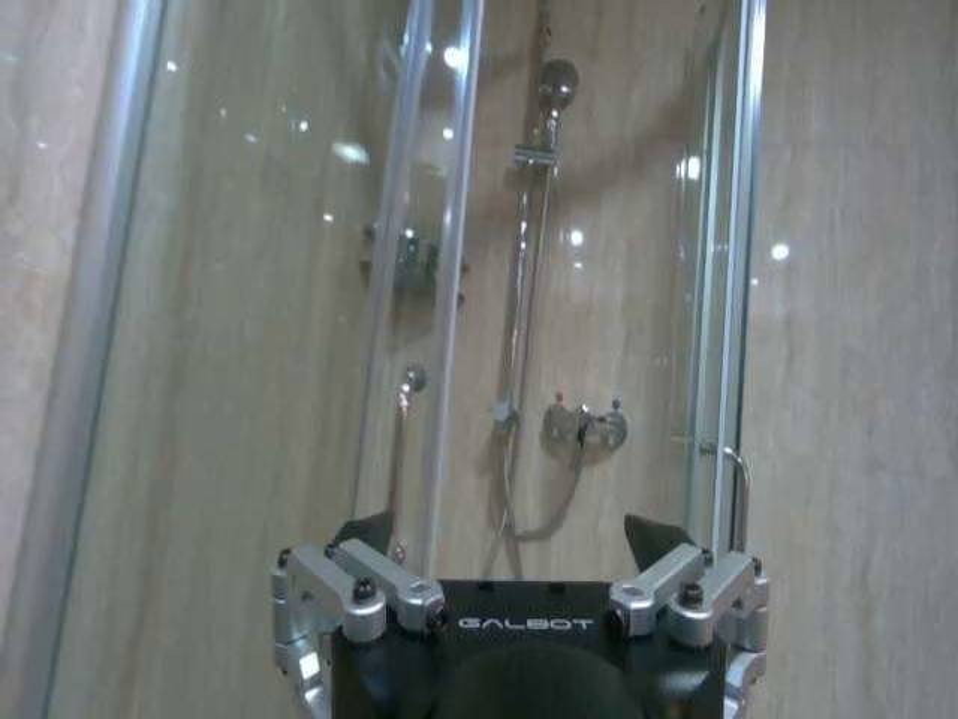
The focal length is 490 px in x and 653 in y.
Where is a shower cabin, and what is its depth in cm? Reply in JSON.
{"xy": [427, 255], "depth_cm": 49.4}
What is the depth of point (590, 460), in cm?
113.5
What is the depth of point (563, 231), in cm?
122.6
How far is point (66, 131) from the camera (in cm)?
53.8
